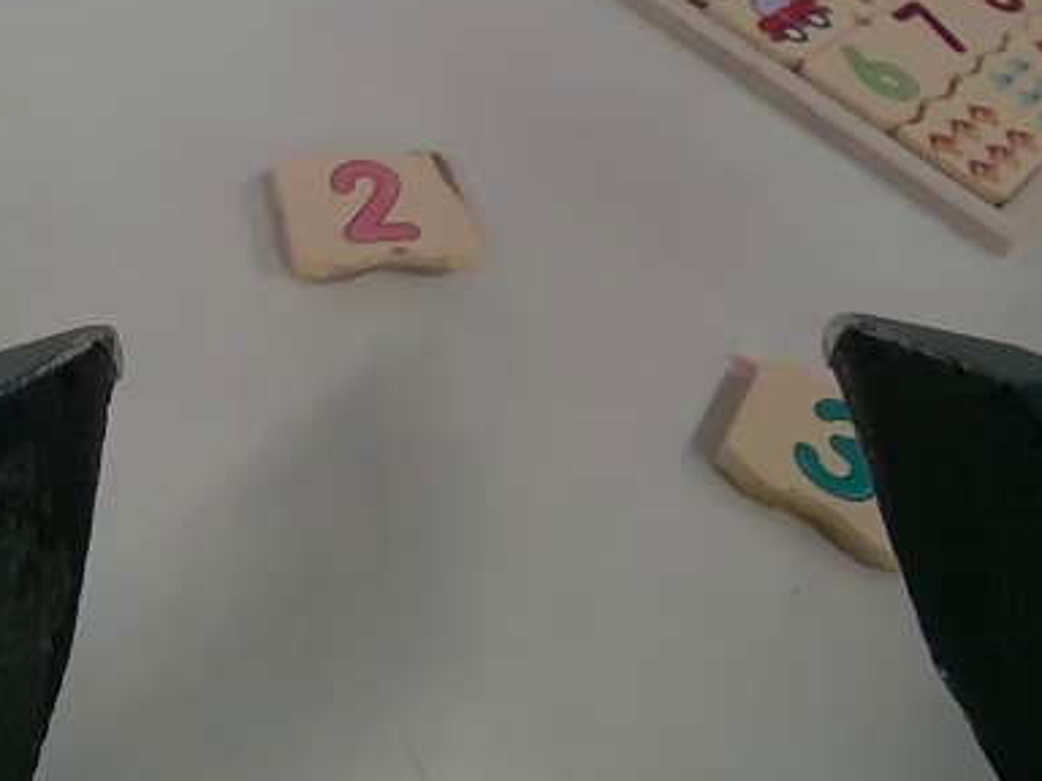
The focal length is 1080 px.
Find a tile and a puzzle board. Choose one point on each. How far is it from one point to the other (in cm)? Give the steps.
Tile: pixel (356, 212), depth ≈ 19.5 cm
Puzzle board: pixel (978, 31), depth ≈ 28.8 cm
Gap in the image plane ≈ 17.5 cm
Depth gap = 28.8 - 19.5 = 9.3 cm
Distance = √(gap in the image plane² + depth gap²) = √(17.5² + 9.3²) = 19.8 cm
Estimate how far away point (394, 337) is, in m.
0.178
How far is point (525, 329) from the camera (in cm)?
18.6
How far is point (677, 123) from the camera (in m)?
0.237
